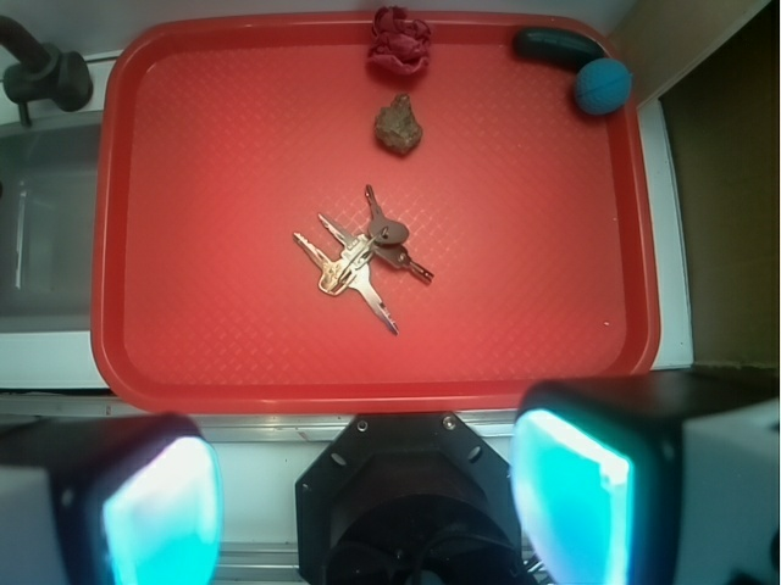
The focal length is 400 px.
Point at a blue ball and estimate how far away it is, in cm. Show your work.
Location: (604, 85)
Endpoints: (575, 87), (631, 87)
Span in pixels = 631 - 575 = 56 px
Actual span ≈ 4.0 cm
Distance from the camera = focal length · actual span / span in pixels = 400 · 4.0 / 56 = 28.6 cm
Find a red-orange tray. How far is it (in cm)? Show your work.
Location: (220, 293)
Endpoints: (95, 216), (648, 210)
Span in pixels = √((648 - 95)² + (216 - 210)²) = 553 px
Actual span ≈ 41.5 cm
Distance from the camera = focal length · actual span / span in pixels = 400 · 41.5 / 553 = 30.0 cm
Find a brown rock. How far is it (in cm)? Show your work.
Location: (398, 124)
Endpoints: (388, 106), (407, 154)
Span in pixels = √((407 - 388)² + (154 - 106)²) = 52 px
Actual span ≈ 3.6 cm
Distance from the camera = focal length · actual span / span in pixels = 400 · 3.6 / 52 = 27.7 cm
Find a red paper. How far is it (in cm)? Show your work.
Location: (400, 39)
Endpoints: (373, 37), (429, 44)
Span in pixels = √((429 - 373)² + (44 - 37)²) = 56 px
Actual span ≈ 4.3 cm
Distance from the camera = focal length · actual span / span in pixels = 400 · 4.3 / 56 = 30.7 cm
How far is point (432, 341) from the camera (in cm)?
29.6
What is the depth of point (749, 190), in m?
0.247
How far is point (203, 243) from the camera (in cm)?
30.0
